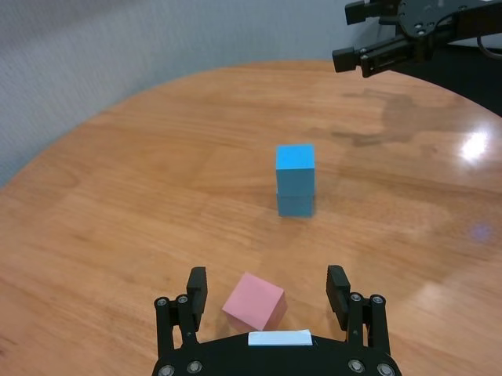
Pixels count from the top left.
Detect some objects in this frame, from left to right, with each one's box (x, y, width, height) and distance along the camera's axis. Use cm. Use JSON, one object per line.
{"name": "pink cube", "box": [223, 273, 64, 58], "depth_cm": 19.6}
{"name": "blue cube", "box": [276, 144, 39, 53], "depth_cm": 23.7}
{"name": "blue cube", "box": [277, 194, 38, 23], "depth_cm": 26.6}

